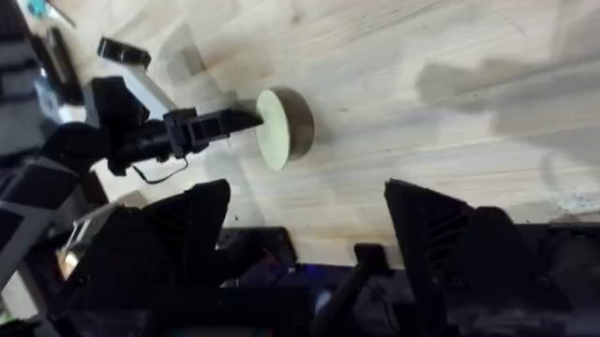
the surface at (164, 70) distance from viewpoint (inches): 24.7
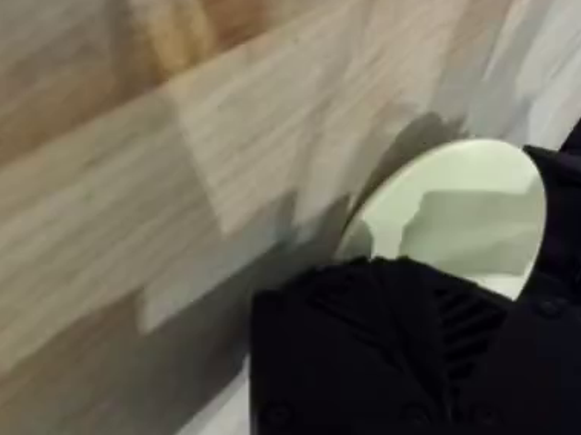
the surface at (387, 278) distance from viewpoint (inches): 6.6
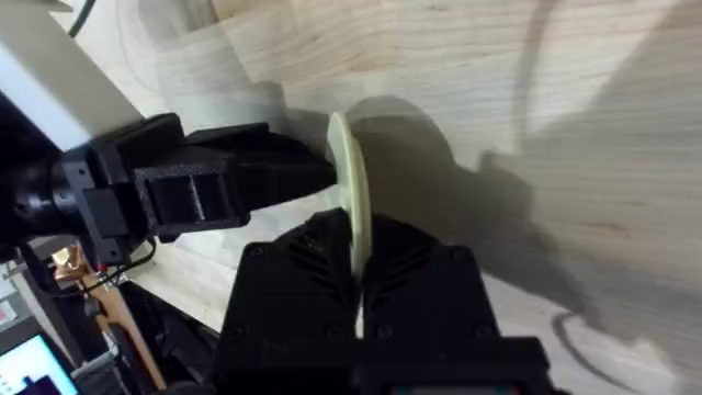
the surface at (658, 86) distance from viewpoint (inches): 5.4
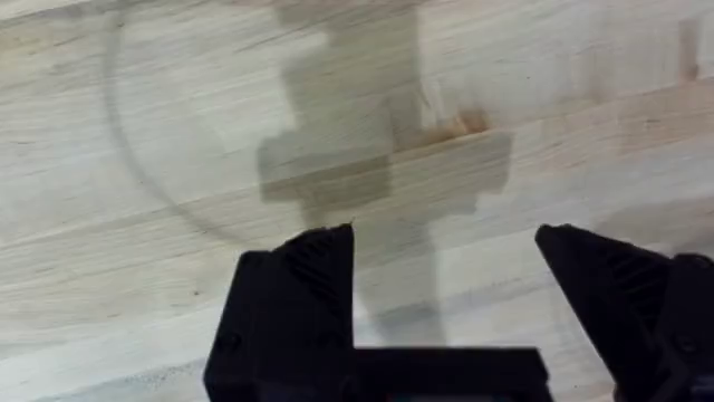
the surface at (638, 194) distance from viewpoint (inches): 13.4
